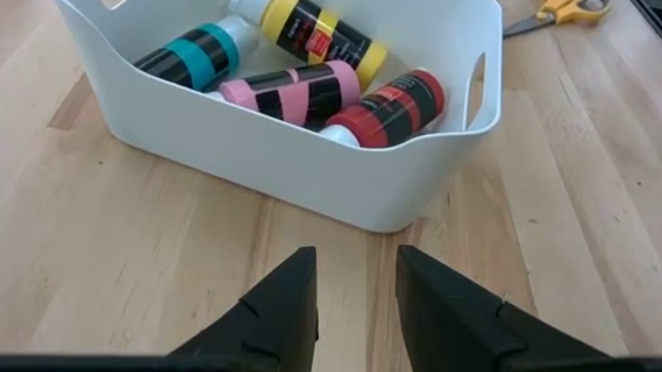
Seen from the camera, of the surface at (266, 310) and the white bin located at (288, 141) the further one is the white bin located at (288, 141).
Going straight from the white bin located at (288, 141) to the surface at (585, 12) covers 15.3 inches.
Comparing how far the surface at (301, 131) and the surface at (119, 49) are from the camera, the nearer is the surface at (301, 131).
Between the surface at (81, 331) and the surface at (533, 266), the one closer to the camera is the surface at (81, 331).
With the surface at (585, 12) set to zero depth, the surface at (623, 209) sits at -6.1 inches.
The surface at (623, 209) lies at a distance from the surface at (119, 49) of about 12.1 inches.
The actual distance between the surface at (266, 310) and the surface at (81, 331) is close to 5.3 inches.
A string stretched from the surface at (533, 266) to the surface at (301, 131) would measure 5.7 inches.
